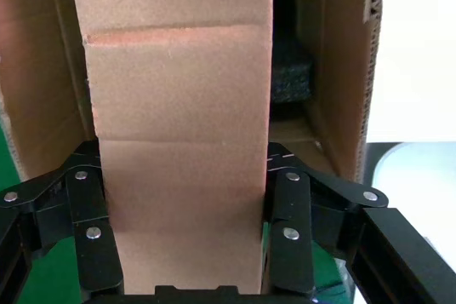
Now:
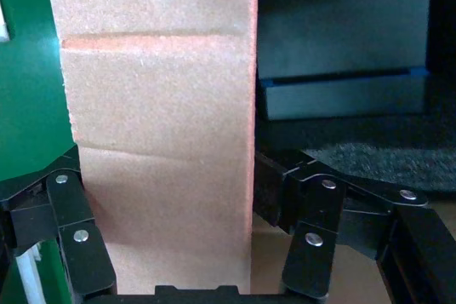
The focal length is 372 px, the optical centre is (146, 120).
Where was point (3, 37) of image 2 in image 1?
out of view
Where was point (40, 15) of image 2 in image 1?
out of view
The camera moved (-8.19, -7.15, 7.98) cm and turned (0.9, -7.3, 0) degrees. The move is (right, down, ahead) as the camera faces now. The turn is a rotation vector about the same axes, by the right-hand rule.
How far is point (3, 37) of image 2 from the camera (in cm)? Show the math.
Match in image 1: out of view, so can't triangulate
Depth by eye ≈ 117.5 cm
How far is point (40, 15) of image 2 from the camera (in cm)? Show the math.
Match in image 1: out of view, so can't triangulate
Depth by eye ≈ 112.0 cm
